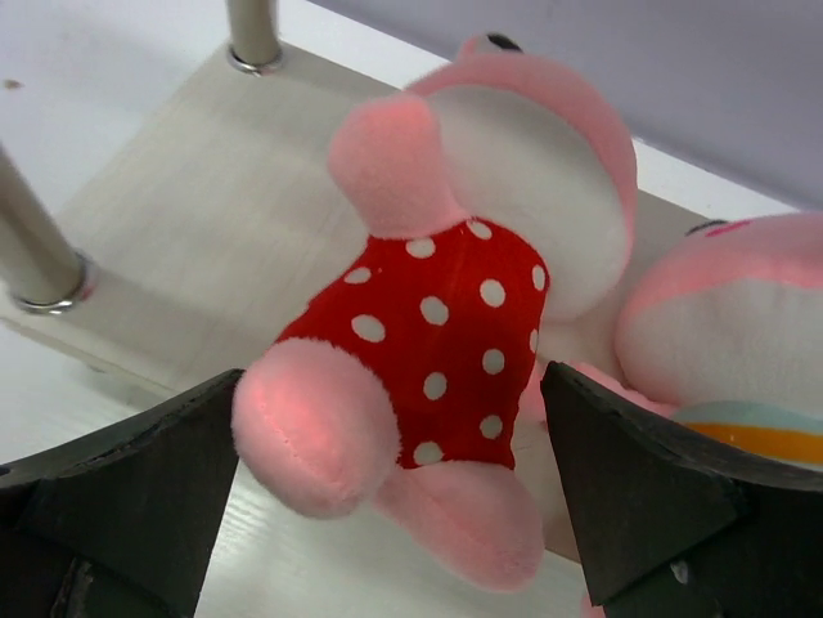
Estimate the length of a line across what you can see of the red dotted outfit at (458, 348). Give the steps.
True size ≈ 6.5 cm
Opposite edges: (363, 253), (517, 407)
Apparent size = √((517 - 363)² + (407 - 253)²) = 218 px
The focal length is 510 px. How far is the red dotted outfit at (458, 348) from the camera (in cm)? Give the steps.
Depth = focal length × true size / apparent size = 510 × 6.5 / 218 = 15.2 cm
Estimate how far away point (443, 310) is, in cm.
14.0
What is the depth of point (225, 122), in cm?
24.7
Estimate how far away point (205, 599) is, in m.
0.211
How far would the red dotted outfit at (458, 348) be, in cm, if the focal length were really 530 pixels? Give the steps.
Depth = focal length × true size / apparent size = 530 × 6.5 / 218 = 15.8 cm
